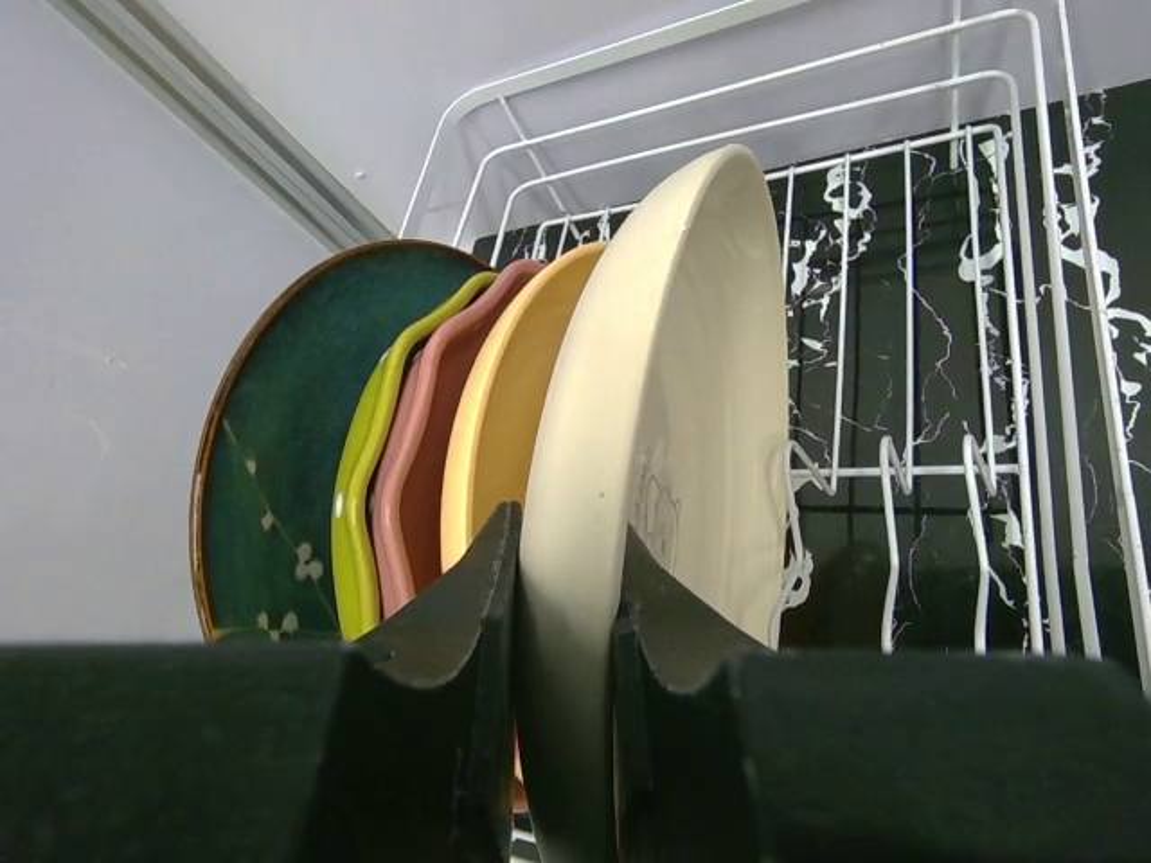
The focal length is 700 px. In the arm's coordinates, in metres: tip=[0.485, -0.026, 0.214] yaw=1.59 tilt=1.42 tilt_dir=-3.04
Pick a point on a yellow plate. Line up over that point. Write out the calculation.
Yellow plate: pixel (353, 561)
Spot straight below the gripper: (775, 694)
Offset right in the picture ≈ -0.074 m
Offset up in the picture ≈ 0.009 m
Picture right, in the arm's axes = (cos(yaw), sin(yaw)) = (cos(1.59), sin(1.59)) = (-0.019, 1.000)
Picture up, in the arm's axes = (-sin(yaw), cos(yaw)) = (-1.000, -0.019)
Move = offset right × picture right + offset up × picture up = -0.074 × (-0.019, 1.000) + 0.009 × (-1.000, -0.019) = (-0.008, -0.074) m
Target = tip + move = (0.485, -0.026) + (-0.008, -0.074) = (0.477, -0.100) m
Length of the move = √((-0.008)² + (-0.074)²) = 0.074 m
Lined up already (within 0.02 m)? 0.074 ≥ 0.02, so no
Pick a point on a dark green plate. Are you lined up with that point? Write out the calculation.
Dark green plate: pixel (294, 382)
Spot straight below the gripper: (775, 694)
Offset right in the picture ≈ -0.101 m
Offset up in the picture ≈ 0.070 m
Picture right, in the arm's axes = (cos(yaw), sin(yaw)) = (cos(1.59), sin(1.59)) = (-0.019, 1.000)
Picture up, in the arm's axes = (-sin(yaw), cos(yaw)) = (-1.000, -0.019)
Move = offset right × picture right + offset up × picture up = -0.101 × (-0.019, 1.000) + 0.070 × (-1.000, -0.019) = (-0.068, -0.102) m
Target = tip + move = (0.485, -0.026) + (-0.068, -0.102) = (0.417, -0.128) m
Length of the move = √((-0.068)² + (-0.102)²) = 0.123 m
Lined up (within 0.02 m)? 0.123 ≥ 0.02, so no
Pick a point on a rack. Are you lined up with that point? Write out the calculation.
Rack: pixel (1013, 466)
Spot straight below the gripper: (775, 694)
Offset right in the picture ≈ 0.115 m
Offset up in the picture ≈ 0.085 m
Picture right, in the arm's axes = (cos(yaw), sin(yaw)) = (cos(1.59), sin(1.59)) = (-0.019, 1.000)
Picture up, in the arm's axes = (-sin(yaw), cos(yaw)) = (-1.000, -0.019)
Move = offset right × picture right + offset up × picture up = 0.115 × (-0.019, 1.000) + 0.085 × (-1.000, -0.019) = (-0.087, 0.113) m
Target = tip + move = (0.485, -0.026) + (-0.087, 0.113) = (0.398, 0.087) m
Length of the move = √((-0.087)² + 0.113²) = 0.143 m
Lined up (within 0.02 m)? 0.143 ≥ 0.02, so no
